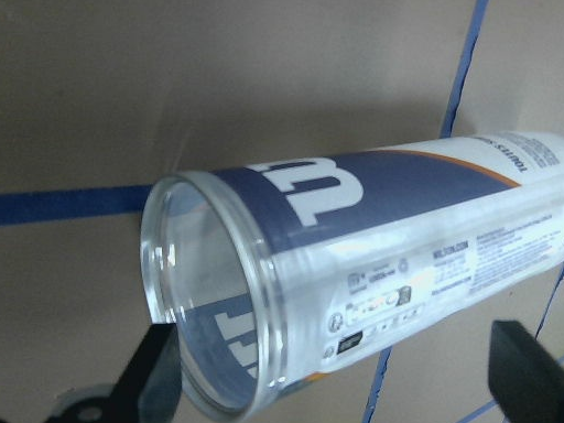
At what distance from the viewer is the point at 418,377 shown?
1.195 feet

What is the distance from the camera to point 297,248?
13.9 cm

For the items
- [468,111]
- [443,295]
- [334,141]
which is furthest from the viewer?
[468,111]

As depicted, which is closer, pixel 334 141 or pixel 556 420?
pixel 556 420

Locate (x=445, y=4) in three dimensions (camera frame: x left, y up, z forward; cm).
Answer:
(-7.6, 9.6, 23.6)

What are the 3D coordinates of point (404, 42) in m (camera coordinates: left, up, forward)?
(-0.055, 0.076, 0.228)

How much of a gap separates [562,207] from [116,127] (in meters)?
0.186

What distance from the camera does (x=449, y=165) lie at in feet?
0.628

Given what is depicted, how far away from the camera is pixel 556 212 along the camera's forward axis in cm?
21.9

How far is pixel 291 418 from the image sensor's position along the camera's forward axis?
0.940 feet

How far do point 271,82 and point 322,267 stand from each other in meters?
0.084

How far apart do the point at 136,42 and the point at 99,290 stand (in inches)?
3.36

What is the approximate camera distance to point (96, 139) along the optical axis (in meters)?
0.162

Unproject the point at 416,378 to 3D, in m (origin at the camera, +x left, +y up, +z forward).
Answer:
(-0.096, -0.119, 0.365)

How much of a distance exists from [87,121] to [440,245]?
0.119 metres

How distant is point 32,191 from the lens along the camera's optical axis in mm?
156

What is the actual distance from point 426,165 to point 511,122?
0.158 m

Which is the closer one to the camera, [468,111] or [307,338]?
[307,338]

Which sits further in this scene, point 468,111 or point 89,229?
point 468,111

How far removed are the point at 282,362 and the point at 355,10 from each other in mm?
141

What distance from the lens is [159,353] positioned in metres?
0.126

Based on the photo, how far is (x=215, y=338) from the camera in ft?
0.595

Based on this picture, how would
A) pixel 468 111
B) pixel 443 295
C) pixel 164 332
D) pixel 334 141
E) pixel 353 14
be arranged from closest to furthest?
1. pixel 164 332
2. pixel 443 295
3. pixel 353 14
4. pixel 334 141
5. pixel 468 111
